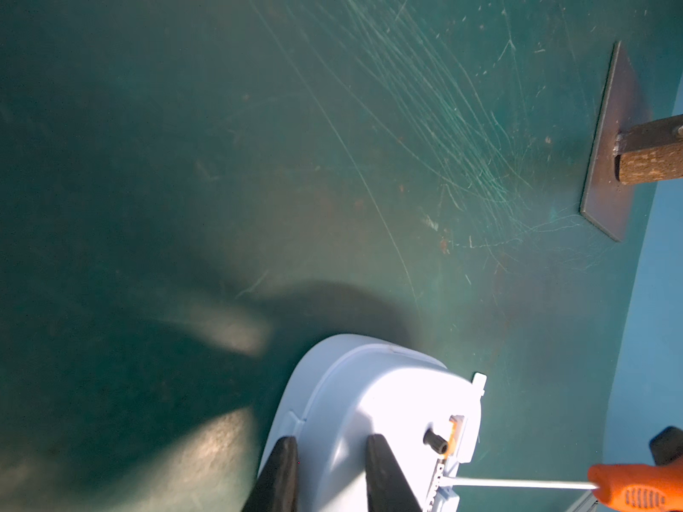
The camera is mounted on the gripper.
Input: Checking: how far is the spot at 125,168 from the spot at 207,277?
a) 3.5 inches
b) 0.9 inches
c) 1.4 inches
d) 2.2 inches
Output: c) 1.4 inches
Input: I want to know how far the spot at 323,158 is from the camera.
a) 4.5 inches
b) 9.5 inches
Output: a) 4.5 inches
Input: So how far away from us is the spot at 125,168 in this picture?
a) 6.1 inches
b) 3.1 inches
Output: b) 3.1 inches
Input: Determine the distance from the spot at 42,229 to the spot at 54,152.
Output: 0.7 inches.
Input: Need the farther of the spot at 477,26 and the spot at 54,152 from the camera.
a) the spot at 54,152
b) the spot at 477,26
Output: b) the spot at 477,26
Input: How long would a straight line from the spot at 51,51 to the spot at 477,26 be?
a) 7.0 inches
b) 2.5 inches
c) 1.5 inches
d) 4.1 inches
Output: a) 7.0 inches
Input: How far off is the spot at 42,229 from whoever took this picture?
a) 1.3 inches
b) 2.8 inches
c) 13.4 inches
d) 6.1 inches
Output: b) 2.8 inches
